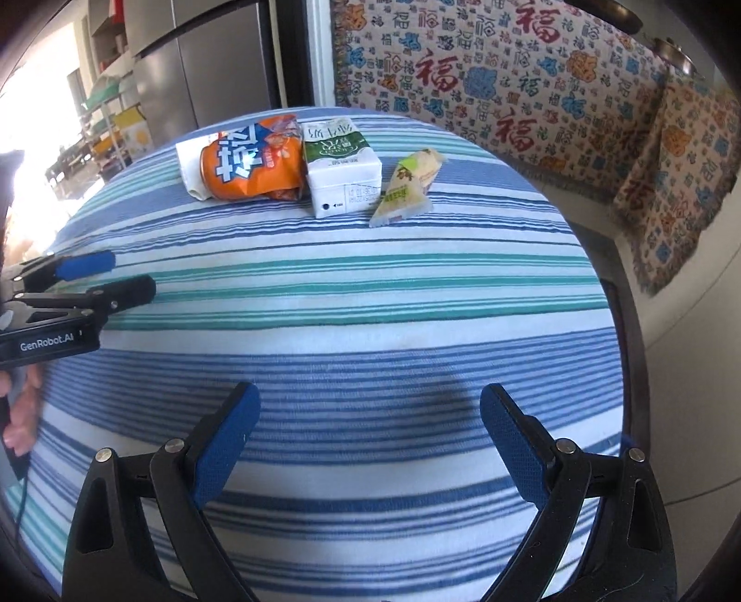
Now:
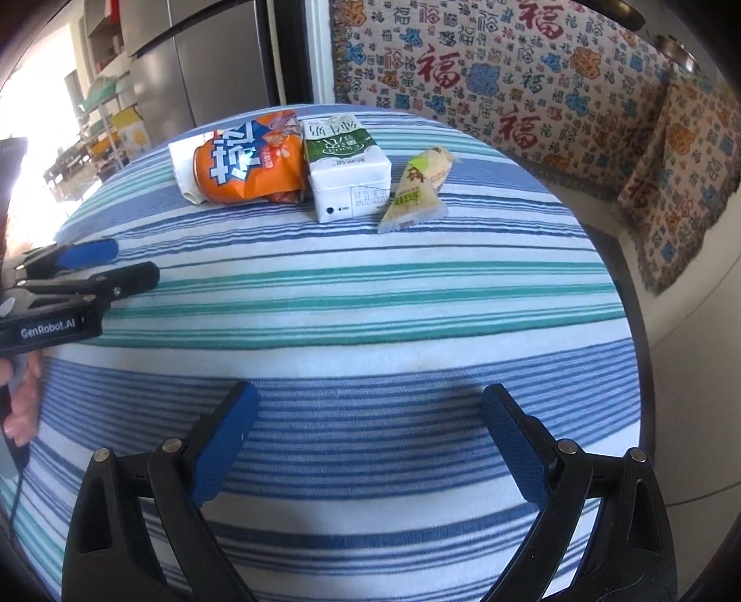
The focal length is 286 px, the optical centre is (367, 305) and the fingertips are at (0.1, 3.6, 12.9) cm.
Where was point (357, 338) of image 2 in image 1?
[348, 319]
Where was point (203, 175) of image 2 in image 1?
[209, 173]
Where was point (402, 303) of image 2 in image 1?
[390, 289]
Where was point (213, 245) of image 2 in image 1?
[217, 238]
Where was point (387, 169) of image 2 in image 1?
[379, 169]
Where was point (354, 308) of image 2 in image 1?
[345, 293]
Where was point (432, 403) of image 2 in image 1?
[415, 378]
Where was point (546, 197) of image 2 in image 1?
[533, 196]
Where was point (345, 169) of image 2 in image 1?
[339, 168]
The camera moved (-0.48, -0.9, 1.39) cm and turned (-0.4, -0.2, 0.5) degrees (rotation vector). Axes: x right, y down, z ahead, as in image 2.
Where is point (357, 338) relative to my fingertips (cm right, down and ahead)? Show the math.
Match in image 1: (348, 319)
Lens distortion: small
Without the rotation = (348, 319) rotated by (0.4, 0.2, -0.5) degrees = (349, 317)
Shift in y = 317 - 338 = -21 px
Pixels from centre = 317 - 305 = 12 px
Depth = (focal length * move down - pixels from centre * move ahead) / shift = (286 * (-0.9) - 12 * 1.39) / (-21) = (-257.4 - 16.68) / (-21) = -274.08 / (-21) = 13.1 cm
Right of the camera = (x - centre x) * depth / focal length = (357 - 367) * 13.1 / 286 = -0.5 cm
Down from the camera = (y - centre y) * depth / focal length = (338 - 305) * 13.1 / 286 = 1.5 cm
From the fingertips = (right, down, depth) - fingertips = (-0.5, 1.5, 13.1) - (0.1, 3.6, 12.9) = (-0.6, -2.1, 0.2) cm
If I closed now, would that point be between the fingertips? no
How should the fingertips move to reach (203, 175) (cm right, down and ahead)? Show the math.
Match in image 1: (209, 173)
Lens distortion: too large to triangulate
Estimated depth: about 15.9 cm
Right of the camera: about -11.4 cm
Down from the camera: about -9.0 cm
From the fingertips = (right, down, depth) - fingertips = (-11.4, -9.0, 15.9) - (0.1, 3.6, 12.9) = (-11.5, -12.6, 3.0) cm
If I closed now, would that point be between the fingertips? no
